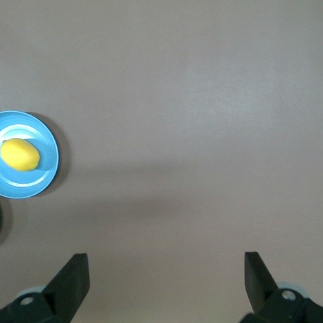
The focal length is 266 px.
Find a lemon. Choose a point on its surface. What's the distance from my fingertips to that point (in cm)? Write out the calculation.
Where the fingertips would meet: at (167, 255), depth ≈ 16.4 cm
Lemon: at (19, 154), depth ≈ 54.6 cm
Forward = object depth - fingertip depth = 54.6 - 16.4 = 38.2 cm
Right of the fingertips ≈ -33.2 cm
Down from the fingertips ≈ -7.1 cm
Straight-line distance = √(forward² + right² + down²) = √(38.2² + (-33.2)² + (-7.1)²) = 51.1 cm
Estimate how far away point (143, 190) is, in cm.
61.8
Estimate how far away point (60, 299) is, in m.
0.12
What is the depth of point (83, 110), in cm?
59.6
